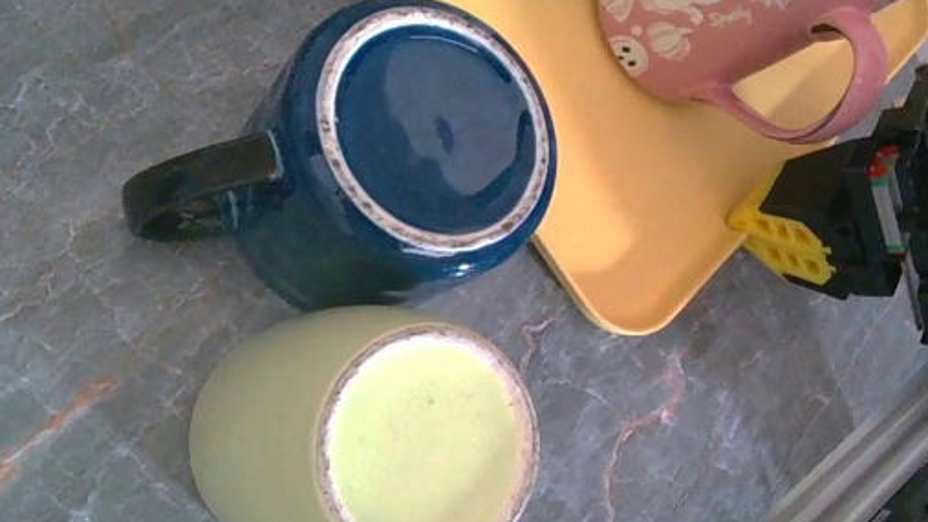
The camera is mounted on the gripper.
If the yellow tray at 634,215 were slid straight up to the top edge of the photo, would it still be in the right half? yes
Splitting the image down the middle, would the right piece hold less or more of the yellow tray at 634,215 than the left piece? more
